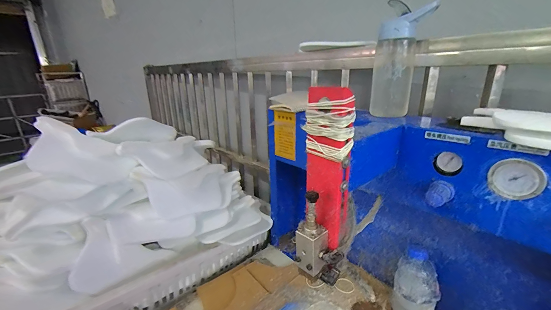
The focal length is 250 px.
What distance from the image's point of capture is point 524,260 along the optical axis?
1.447 ft

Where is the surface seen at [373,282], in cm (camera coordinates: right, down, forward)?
(26.2, 33.9, 65.4)

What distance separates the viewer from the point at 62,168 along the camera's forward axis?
54.7 centimetres

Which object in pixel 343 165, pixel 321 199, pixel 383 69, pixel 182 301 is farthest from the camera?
pixel 182 301

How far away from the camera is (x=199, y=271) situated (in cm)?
69.1

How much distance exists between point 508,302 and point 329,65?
2.054ft

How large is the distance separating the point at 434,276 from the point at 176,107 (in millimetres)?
1534

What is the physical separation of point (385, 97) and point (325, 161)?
0.252m

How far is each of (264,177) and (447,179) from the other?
30.76 inches

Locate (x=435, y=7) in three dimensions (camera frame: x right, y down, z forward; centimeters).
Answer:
(28.3, -26.2, 43.5)

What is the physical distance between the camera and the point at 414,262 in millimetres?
524

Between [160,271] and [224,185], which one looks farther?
[224,185]

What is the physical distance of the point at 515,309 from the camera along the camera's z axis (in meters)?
0.463

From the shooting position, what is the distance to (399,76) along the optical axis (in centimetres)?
47.0

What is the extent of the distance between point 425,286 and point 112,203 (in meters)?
0.717

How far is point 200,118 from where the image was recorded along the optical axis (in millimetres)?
1401

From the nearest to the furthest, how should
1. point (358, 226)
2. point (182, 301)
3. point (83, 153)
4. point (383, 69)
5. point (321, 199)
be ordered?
point (321, 199) < point (358, 226) < point (383, 69) < point (83, 153) < point (182, 301)

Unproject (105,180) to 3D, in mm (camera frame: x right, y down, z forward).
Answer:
(-396, 59, 573)

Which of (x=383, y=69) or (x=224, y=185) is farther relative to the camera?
(x=224, y=185)

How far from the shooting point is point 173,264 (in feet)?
2.004

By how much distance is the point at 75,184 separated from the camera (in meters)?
0.550

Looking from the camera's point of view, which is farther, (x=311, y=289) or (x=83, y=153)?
(x=311, y=289)

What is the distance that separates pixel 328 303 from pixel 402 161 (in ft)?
1.294
